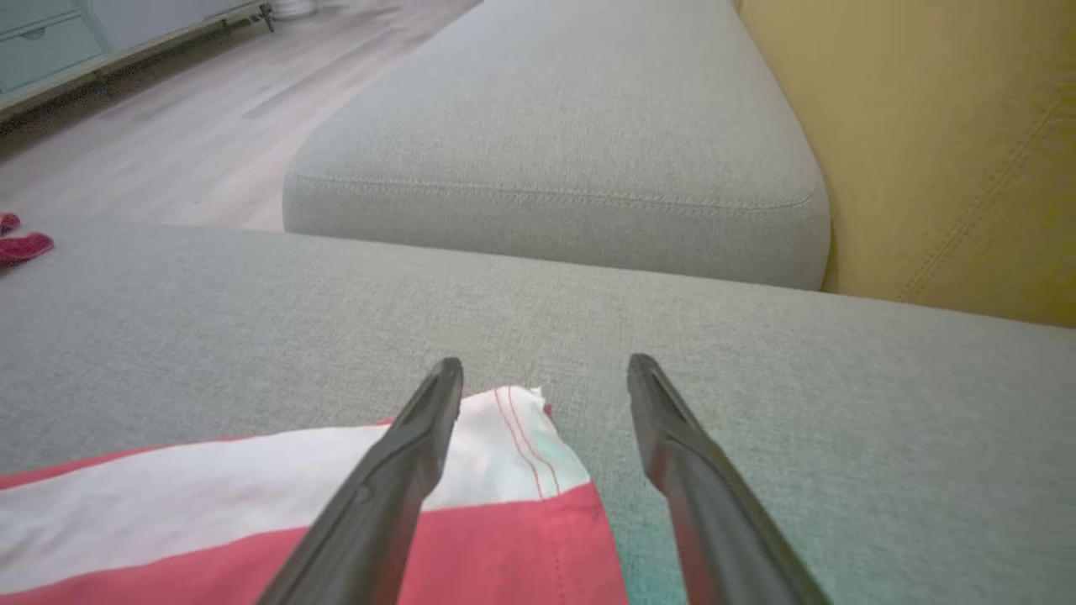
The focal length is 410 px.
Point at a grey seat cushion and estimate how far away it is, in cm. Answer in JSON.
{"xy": [572, 143], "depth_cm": 37.8}
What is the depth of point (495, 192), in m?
0.373
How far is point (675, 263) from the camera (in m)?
0.362
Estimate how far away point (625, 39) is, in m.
0.550
